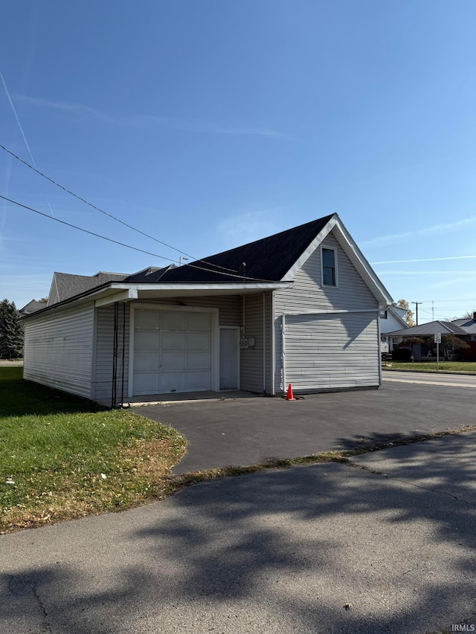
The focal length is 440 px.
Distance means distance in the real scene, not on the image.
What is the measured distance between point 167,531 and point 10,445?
403 cm

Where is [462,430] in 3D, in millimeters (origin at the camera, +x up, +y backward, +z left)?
(-2320, -9023, -4572)

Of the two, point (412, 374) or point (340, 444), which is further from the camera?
point (412, 374)

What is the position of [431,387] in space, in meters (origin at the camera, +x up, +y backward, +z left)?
(-2.79, -17.47, -7.65)

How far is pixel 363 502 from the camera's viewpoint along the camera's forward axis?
4914 millimetres

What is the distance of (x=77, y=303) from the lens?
13.8 metres

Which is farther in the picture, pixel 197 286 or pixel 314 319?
pixel 314 319

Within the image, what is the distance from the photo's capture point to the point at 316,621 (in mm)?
2758

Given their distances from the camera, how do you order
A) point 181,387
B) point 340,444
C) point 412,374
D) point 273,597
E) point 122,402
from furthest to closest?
point 412,374, point 181,387, point 122,402, point 340,444, point 273,597

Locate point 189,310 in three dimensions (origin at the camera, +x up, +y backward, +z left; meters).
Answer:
(0.22, -14.27, 1.57)

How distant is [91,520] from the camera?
175 inches

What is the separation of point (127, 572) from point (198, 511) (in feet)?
4.39

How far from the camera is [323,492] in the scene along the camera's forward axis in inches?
206

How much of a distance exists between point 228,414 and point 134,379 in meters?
3.96

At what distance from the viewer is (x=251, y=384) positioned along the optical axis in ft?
49.0

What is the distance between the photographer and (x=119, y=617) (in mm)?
2818

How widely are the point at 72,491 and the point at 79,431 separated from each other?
2.90 meters

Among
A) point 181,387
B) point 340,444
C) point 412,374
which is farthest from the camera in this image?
point 412,374

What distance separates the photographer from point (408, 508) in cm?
470

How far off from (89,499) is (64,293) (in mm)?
26034

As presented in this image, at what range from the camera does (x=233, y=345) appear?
15484mm

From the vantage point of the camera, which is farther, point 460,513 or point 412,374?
point 412,374

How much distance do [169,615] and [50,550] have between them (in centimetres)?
150
